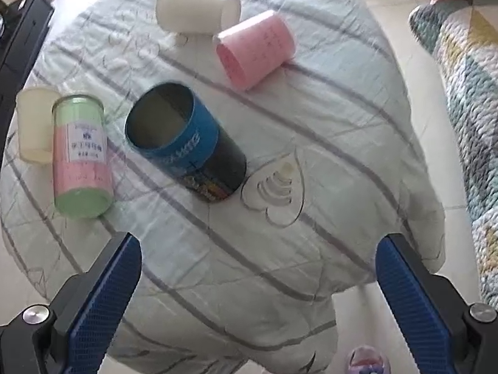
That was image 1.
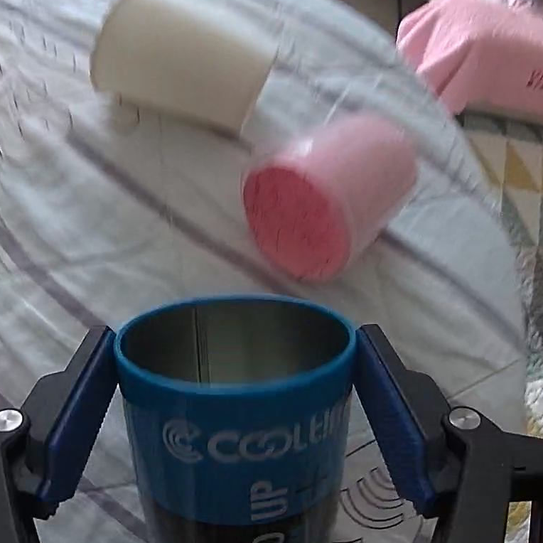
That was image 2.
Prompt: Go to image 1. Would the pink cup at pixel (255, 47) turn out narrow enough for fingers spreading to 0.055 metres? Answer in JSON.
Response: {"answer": false}

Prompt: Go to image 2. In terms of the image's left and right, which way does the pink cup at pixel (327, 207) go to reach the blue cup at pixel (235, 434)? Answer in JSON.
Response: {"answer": "left"}

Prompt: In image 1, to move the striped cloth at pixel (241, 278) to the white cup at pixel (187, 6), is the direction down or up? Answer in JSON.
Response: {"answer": "up"}

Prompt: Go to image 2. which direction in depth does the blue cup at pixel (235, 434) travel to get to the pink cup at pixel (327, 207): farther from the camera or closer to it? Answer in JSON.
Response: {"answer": "farther"}

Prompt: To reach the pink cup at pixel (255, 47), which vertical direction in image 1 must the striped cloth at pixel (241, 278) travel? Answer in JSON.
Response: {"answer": "up"}

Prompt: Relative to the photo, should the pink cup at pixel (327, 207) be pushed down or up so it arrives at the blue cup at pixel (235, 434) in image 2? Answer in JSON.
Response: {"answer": "down"}

